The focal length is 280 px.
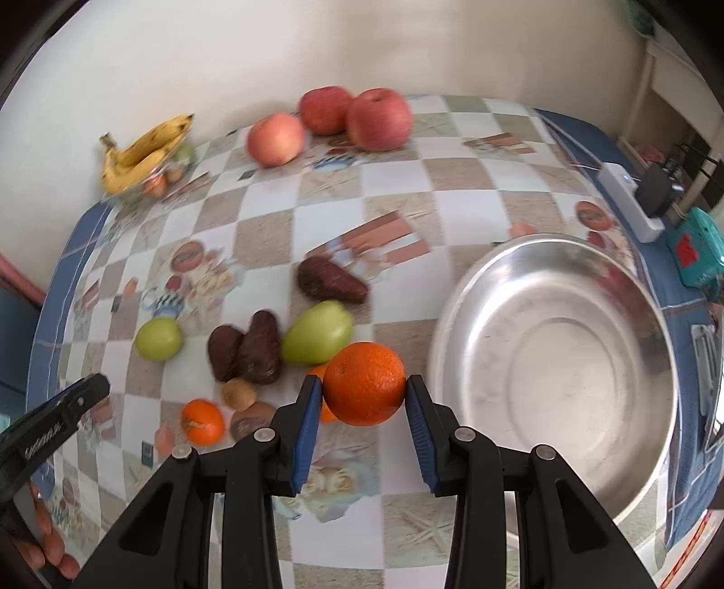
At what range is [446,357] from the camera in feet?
0.53

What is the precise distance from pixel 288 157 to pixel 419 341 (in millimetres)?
262

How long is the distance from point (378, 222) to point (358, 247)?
0.03 metres

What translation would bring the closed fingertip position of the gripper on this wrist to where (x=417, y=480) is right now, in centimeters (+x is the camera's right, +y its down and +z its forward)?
(3.7, 7.6, 2.9)

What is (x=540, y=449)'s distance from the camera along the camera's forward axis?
0.06 meters

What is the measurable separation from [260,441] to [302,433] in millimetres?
14

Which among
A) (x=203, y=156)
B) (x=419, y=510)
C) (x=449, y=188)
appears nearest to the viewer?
(x=419, y=510)

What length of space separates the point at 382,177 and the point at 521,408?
0.802ft

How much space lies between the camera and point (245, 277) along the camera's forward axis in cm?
23.9

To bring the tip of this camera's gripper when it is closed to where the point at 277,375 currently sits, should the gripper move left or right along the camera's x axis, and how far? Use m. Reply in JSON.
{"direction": "left", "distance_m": 0.058}

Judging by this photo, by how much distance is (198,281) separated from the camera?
0.815 feet

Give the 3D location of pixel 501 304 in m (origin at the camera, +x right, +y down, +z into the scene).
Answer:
(0.108, -0.005, 0.194)

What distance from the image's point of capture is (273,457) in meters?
0.07

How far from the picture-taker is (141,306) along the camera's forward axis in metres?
0.25

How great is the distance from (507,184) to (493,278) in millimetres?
128

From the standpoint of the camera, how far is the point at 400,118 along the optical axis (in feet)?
0.80

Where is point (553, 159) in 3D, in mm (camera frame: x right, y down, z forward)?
(255, -201, 261)

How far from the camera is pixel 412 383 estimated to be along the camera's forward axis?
0.11 meters

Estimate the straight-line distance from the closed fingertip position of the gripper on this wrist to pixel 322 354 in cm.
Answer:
5.4

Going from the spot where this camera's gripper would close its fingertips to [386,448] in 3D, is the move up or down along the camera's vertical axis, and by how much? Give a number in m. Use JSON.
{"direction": "down", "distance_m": 0.055}

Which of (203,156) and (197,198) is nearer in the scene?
(197,198)

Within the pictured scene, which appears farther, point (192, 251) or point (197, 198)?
point (197, 198)

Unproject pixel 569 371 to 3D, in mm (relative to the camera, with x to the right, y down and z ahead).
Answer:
(163, 46, 168)

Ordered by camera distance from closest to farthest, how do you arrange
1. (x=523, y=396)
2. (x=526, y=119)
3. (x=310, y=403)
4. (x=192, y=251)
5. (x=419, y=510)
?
(x=310, y=403) → (x=419, y=510) → (x=523, y=396) → (x=192, y=251) → (x=526, y=119)

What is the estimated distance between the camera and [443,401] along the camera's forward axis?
0.491 ft

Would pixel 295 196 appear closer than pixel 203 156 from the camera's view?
Yes

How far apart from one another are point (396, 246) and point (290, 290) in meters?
0.10
